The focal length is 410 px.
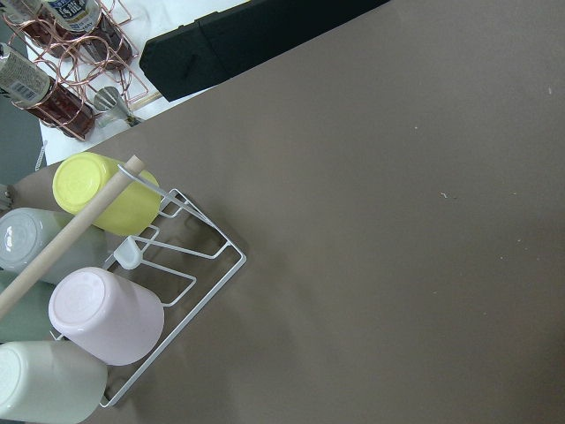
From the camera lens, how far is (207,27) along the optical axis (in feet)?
1.737

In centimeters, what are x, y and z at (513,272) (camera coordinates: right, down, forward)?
(22.8, 5.8, 40.6)

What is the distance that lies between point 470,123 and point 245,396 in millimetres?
385

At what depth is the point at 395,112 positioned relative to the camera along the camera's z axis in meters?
0.483

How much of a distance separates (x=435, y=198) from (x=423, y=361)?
169 mm

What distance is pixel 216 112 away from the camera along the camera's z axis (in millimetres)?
541

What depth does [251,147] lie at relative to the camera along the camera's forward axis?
1.688ft

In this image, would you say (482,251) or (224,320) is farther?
(224,320)

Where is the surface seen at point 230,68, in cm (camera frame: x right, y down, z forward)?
(-7.7, -21.5, 60.4)

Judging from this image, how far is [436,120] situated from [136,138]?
38.5cm

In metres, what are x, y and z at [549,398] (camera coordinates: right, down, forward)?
(0.242, 0.168, 0.370)

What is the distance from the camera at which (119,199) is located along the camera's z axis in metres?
0.378

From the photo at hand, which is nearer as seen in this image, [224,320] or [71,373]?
[71,373]

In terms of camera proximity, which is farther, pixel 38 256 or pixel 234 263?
pixel 234 263

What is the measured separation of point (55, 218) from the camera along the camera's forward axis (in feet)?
1.237

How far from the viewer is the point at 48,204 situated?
1.817ft

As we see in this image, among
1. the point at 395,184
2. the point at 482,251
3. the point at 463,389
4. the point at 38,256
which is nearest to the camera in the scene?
the point at 38,256

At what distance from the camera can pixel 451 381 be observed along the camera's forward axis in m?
0.392

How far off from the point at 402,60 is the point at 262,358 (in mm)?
385

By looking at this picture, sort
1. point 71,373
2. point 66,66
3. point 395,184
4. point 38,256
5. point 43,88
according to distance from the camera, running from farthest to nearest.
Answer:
1. point 66,66
2. point 43,88
3. point 395,184
4. point 71,373
5. point 38,256

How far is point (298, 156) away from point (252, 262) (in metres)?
0.138

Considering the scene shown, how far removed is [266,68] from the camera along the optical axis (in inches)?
21.37

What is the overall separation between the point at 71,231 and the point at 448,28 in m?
0.472
